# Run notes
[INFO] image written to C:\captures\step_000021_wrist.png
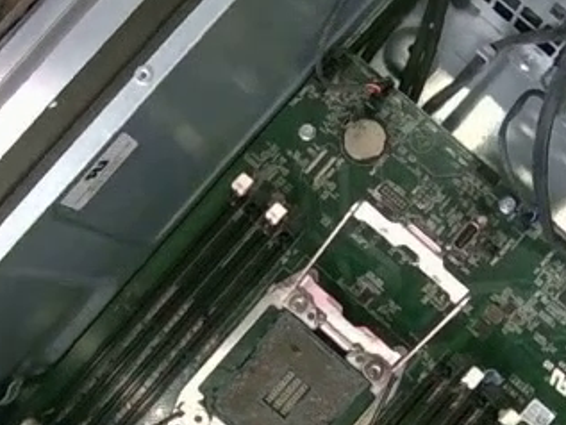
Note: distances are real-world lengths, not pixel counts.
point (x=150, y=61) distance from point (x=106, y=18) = 20.3 cm
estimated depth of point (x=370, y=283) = 33.0 cm
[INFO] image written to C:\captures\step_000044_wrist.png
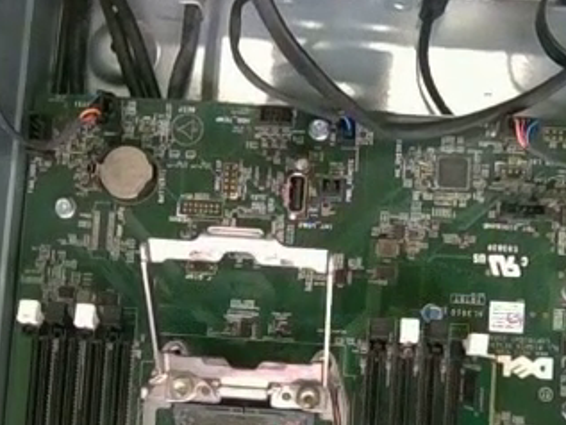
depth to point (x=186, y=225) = 27.1 cm
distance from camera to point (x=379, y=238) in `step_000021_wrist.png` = 33.3 cm
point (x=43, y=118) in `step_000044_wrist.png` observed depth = 27.3 cm
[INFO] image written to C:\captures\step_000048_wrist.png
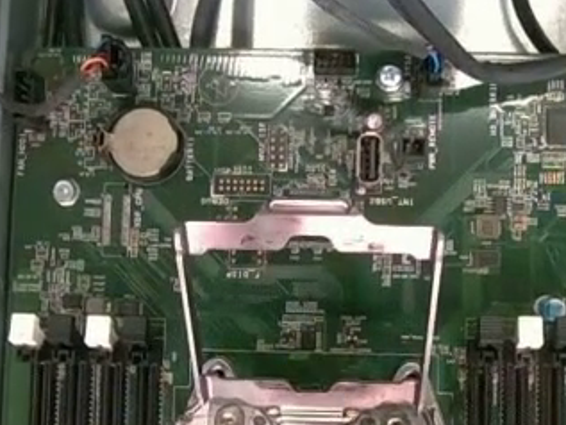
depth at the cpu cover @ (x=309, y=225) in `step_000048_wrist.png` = 20.4 cm
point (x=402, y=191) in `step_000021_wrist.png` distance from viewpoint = 33.6 cm
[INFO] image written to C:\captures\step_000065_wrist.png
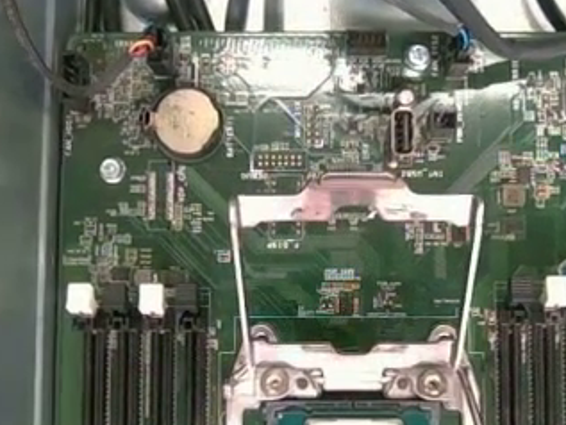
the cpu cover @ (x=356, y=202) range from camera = 21.6 cm
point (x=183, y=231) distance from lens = 22.0 cm
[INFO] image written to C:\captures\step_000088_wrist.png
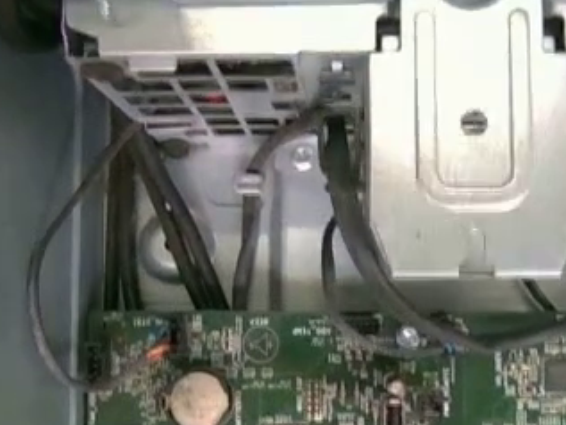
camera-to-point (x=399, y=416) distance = 22.3 cm
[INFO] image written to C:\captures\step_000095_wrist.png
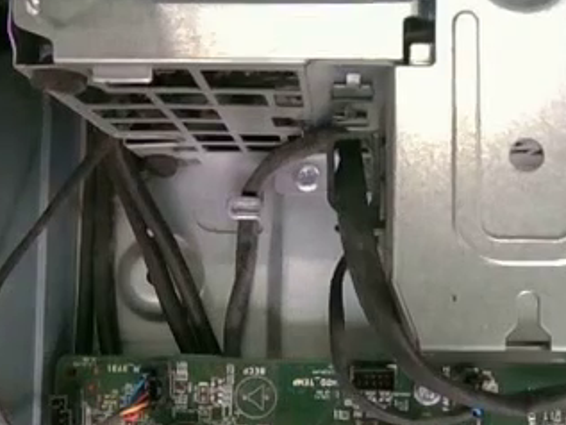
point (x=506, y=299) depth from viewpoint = 12.5 cm
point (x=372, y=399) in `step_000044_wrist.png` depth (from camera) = 25.4 cm
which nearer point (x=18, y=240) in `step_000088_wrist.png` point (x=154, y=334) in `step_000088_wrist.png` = point (x=18, y=240) in `step_000088_wrist.png`
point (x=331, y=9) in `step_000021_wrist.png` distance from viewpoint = 30.7 cm
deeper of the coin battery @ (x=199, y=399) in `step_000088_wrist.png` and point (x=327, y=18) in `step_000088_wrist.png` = the coin battery @ (x=199, y=399) in `step_000088_wrist.png`
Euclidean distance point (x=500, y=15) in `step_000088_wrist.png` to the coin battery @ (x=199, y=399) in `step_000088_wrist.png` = 15.1 cm
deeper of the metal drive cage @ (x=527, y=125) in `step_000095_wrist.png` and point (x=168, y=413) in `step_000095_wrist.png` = point (x=168, y=413) in `step_000095_wrist.png`
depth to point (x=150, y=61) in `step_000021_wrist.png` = 19.7 cm
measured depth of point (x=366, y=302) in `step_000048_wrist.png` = 20.2 cm
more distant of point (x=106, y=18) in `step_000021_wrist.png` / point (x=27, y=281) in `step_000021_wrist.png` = point (x=106, y=18) in `step_000021_wrist.png`
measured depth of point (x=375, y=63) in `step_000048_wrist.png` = 21.2 cm
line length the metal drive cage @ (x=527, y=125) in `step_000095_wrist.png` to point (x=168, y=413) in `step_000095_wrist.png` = 13.5 cm
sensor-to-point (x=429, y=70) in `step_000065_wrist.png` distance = 22.2 cm
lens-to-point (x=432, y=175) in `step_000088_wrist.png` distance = 16.2 cm
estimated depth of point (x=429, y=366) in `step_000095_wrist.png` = 14.9 cm
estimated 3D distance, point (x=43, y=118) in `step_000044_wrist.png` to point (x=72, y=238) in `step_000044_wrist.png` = 4.6 cm
